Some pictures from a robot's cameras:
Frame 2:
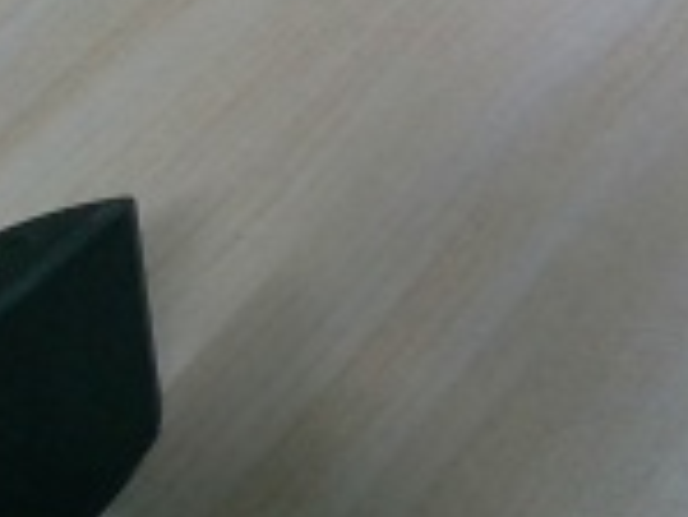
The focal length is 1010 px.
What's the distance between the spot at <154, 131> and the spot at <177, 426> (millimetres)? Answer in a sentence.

In the real scene, the spot at <154, 131> and the spot at <177, 426> are separated by 34 mm, point to point.

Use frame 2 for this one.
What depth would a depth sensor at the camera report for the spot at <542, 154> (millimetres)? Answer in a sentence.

Looking through the camera, the spot at <542, 154> is about 108 mm away.

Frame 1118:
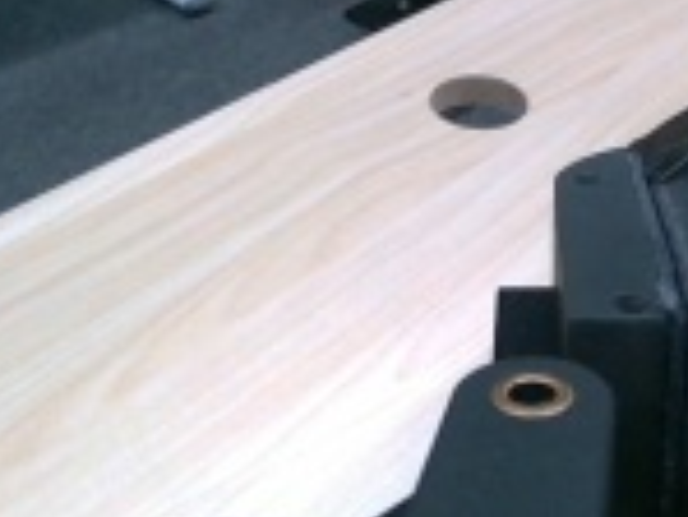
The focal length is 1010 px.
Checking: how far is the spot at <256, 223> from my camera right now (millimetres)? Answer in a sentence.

Looking through the camera, the spot at <256, 223> is about 438 mm away.

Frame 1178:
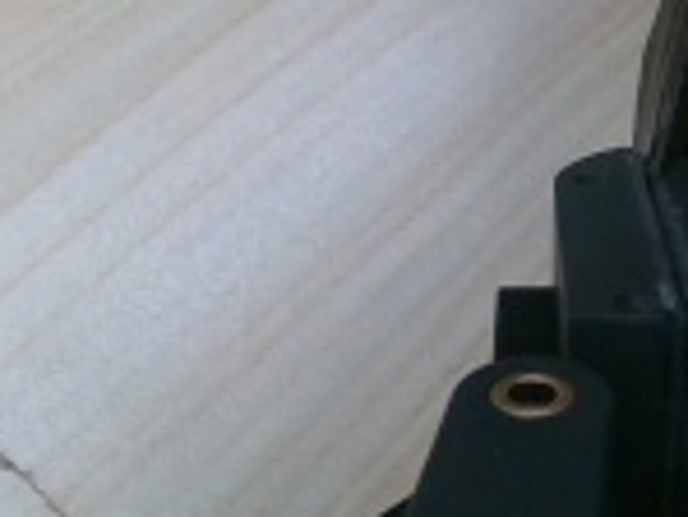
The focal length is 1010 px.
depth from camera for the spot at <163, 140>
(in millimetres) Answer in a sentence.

The distance between the lens and the spot at <163, 140> is 190 mm.

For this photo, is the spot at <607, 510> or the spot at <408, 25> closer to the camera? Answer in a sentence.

Comparing how far the spot at <607, 510> and the spot at <408, 25> are from the camera, the nearer is the spot at <607, 510>.

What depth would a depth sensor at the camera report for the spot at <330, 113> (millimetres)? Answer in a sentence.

The camera sees the spot at <330, 113> at a depth of 193 mm.

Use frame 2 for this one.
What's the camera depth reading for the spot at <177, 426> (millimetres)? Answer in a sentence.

The spot at <177, 426> has a depth from the camera of 105 mm.

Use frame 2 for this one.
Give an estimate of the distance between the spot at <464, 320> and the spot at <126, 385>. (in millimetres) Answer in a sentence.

A string stretched from the spot at <464, 320> to the spot at <126, 385> would measure 34 mm.

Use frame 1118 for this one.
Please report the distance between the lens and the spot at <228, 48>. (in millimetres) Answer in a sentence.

The range from the camera to the spot at <228, 48> is 1833 mm.

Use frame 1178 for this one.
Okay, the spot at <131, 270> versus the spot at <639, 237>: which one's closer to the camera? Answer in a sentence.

In the comparison between the spot at <131, 270> and the spot at <639, 237>, the closer to the camera is the spot at <639, 237>.

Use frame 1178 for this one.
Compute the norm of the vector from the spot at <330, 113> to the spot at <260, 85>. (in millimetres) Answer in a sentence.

Going straight from the spot at <330, 113> to the spot at <260, 85> covers 14 mm.

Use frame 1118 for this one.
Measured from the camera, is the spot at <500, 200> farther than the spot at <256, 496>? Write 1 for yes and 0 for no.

1

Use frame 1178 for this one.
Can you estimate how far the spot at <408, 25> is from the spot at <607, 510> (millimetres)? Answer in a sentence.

The direct distance between the spot at <607, 510> and the spot at <408, 25> works out to 156 mm.

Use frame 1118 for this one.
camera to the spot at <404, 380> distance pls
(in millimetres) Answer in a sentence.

The distance from the camera to the spot at <404, 380> comes out to 371 mm.

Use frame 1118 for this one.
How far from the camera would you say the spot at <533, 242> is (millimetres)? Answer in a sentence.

The distance from the camera to the spot at <533, 242> is 422 mm.

